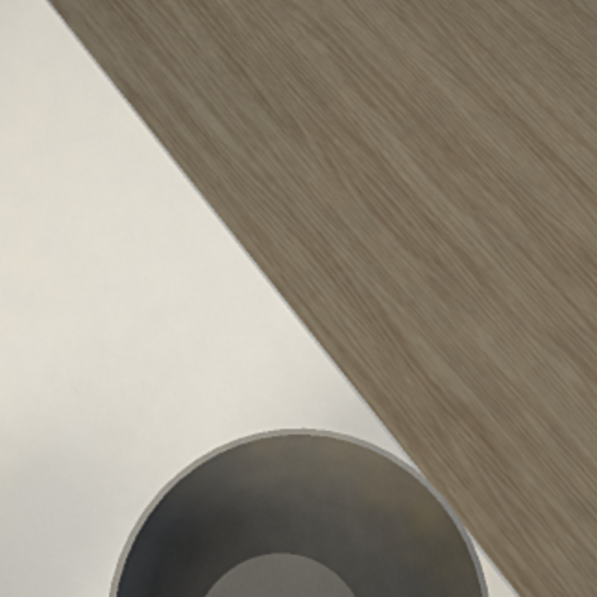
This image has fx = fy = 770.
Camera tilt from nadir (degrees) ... 29°
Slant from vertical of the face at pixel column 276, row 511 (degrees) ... 8°
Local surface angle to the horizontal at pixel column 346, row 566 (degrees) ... 77°
